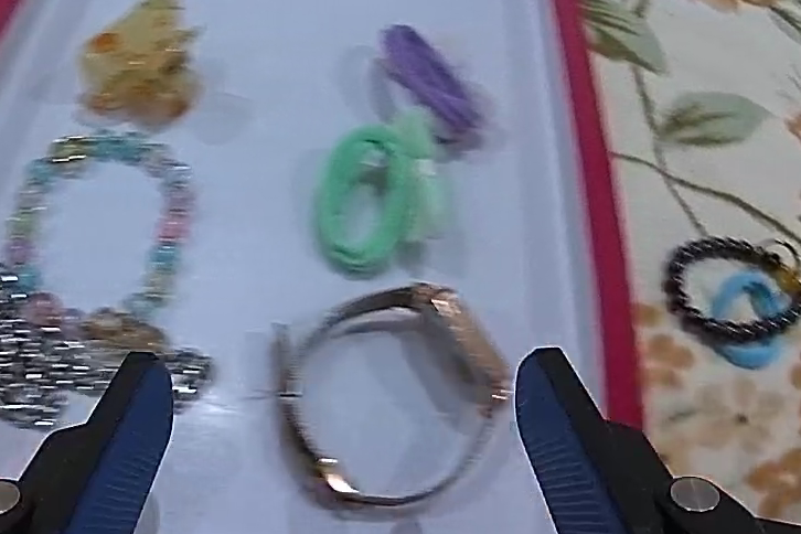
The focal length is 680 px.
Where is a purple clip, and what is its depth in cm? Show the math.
Position in the image: (416, 67)
Edge pixels: (386, 28), (470, 135)
Size in the image = √((470 - 386)² + (135 - 28)²) = 136 px
Actual size ≈ 4.9 cm
Distance from the camera = focal length · actual size / size in the image = 680 · 4.9 / 136 = 24.5 cm
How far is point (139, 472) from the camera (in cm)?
9.5
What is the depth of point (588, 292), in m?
0.214
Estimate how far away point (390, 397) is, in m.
0.187
